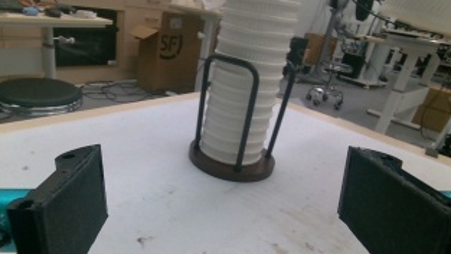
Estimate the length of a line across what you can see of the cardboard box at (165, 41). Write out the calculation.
True span ~ 61.8 cm
Endpoints: (163, 92), (167, 14)
Span in the image = sqrt((167 - 163)**2 + (92 - 14)**2) = 78 px
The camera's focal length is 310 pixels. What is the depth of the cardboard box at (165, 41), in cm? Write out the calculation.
Distance = focal length * true span / span in the image = 310 * 61.8 / 78 = 245.6 cm
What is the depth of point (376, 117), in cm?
303.4
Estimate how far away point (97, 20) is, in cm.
151.2
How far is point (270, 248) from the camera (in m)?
0.263
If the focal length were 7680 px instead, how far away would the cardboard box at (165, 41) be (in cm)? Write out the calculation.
Distance = focal length * true span / span in the image = 7680 * 61.8 / 78 = 6084.9 cm
